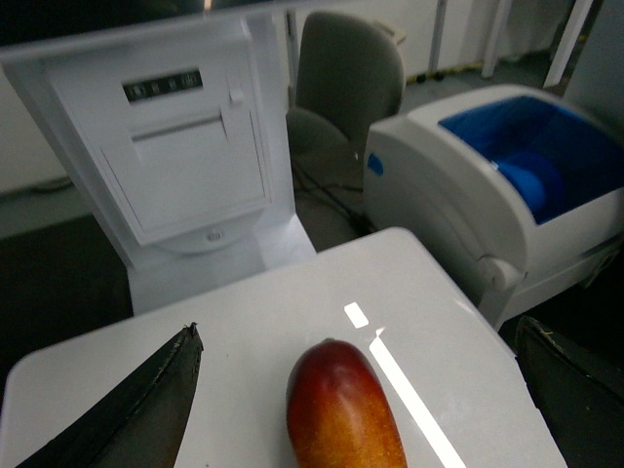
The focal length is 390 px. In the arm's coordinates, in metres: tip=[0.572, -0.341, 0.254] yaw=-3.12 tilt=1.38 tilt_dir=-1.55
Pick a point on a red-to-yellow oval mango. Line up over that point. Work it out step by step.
Red-to-yellow oval mango: pixel (343, 410)
Where the gripper would land: below the image
Error right in the image ≈ 0.000 m
Error up in the image ≈ 0.035 m
Image right, in the arm's axes = (cos(yaw), sin(yaw)) = (cos(-3.12), sin(-3.12)) = (-1.000, -0.022)
Image up, in the arm's axes = (-sin(yaw), cos(yaw)) = (0.022, -1.000)
Move = error right · image right + error up · image up = 0.000 · (-1.000, -0.022) + 0.035 · (0.022, -1.000) = (0.001, -0.035) m
Target = tip + move = (0.572, -0.341) + (0.001, -0.035) = (0.573, -0.376) m
Distance to move = √(0.001² + (-0.035)²) = 0.035 m
Lined up before the move (within 0.02 m)? 0.035 ≥ 0.02, so no
